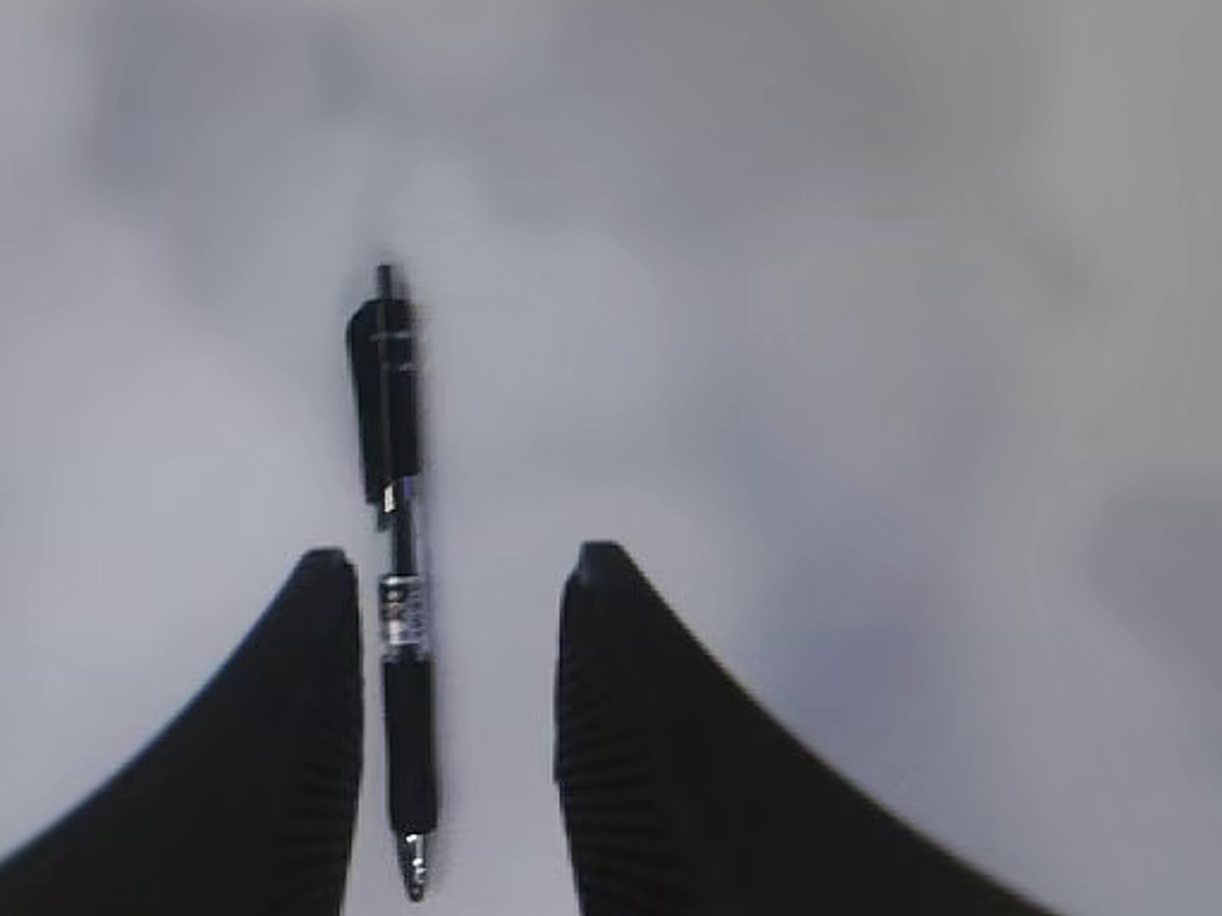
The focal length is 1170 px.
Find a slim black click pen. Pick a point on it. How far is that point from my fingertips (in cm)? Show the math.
Where the fingertips would meet: at (450, 580), depth ≈ 12.1 cm
Slim black click pen: at (390, 599), depth ≈ 27.2 cm
Forward = object depth - fingertip depth = 27.2 - 12.1 = 15.1 cm
Right of the fingertips ≈ -1.5 cm
Down from the fingertips ≈ 3.6 cm
Distance = √(forward² + right² + down²) = √(15.1² + (-1.5)² + 3.6²) = 15.6 cm
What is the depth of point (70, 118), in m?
0.313
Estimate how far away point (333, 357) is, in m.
0.291
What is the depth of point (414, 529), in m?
0.277
